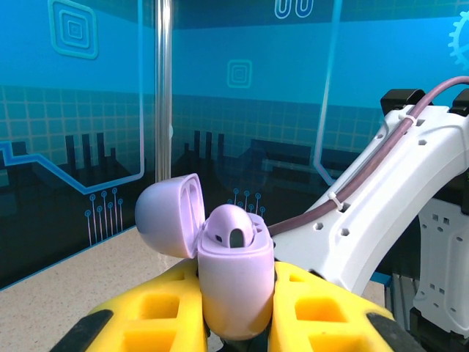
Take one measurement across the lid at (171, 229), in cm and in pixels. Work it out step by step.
Physical size ≈ 2.1 cm
Opposite edges: (164, 180), (175, 257)
Size in the image = √((175 − 164)² + (257 − 180)²) = 78 px
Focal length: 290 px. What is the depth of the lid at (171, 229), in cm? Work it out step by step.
Distance = focal length × physical size / size in the image = 290 × 2.1 / 78 = 7.8 cm
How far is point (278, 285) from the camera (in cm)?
7.3
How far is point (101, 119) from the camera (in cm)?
75.1
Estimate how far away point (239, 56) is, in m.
0.792
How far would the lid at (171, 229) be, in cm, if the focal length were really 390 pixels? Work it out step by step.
Distance = focal length × physical size / size in the image = 390 × 2.1 / 78 = 10.5 cm
